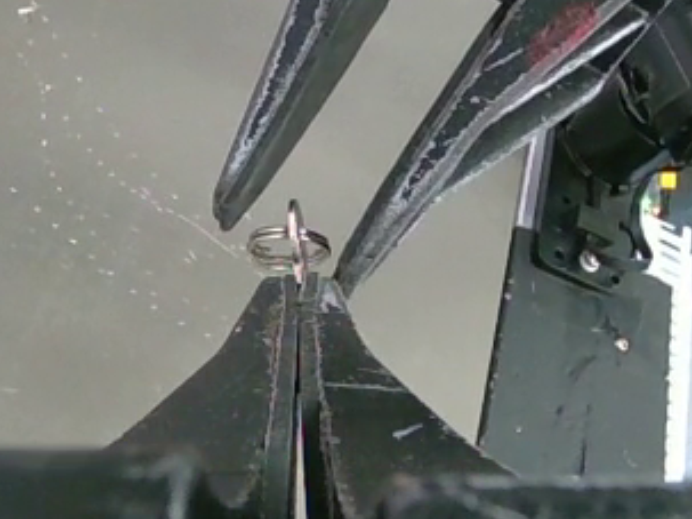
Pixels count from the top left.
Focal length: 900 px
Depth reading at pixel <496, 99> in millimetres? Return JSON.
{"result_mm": 144}
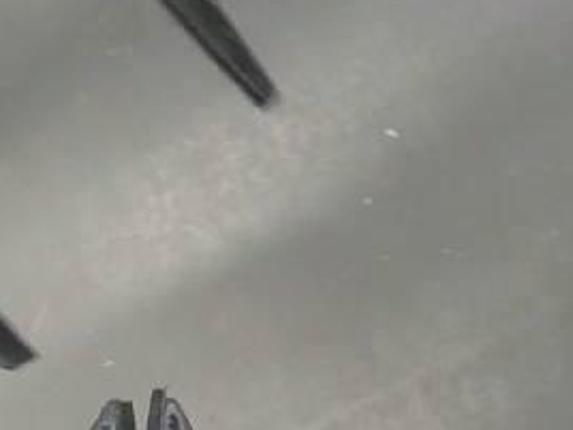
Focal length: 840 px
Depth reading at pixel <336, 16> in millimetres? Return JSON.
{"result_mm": 440}
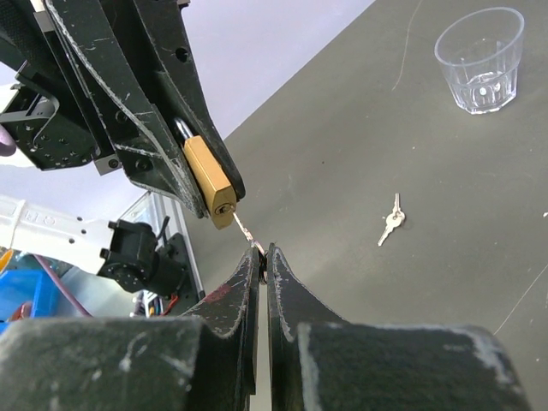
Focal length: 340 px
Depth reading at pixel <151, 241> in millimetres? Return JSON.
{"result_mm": 509}
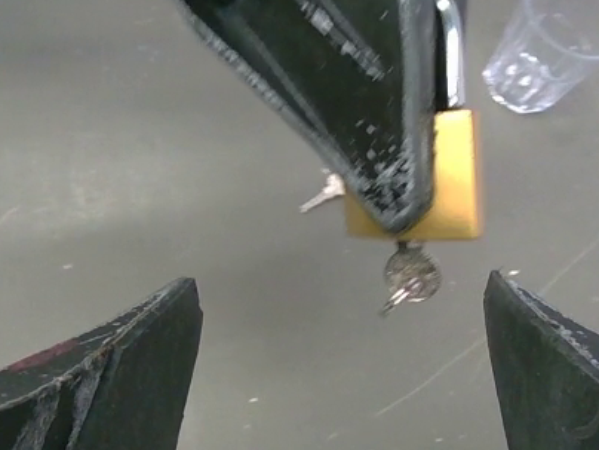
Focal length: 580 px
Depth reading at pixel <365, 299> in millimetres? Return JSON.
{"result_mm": 400}
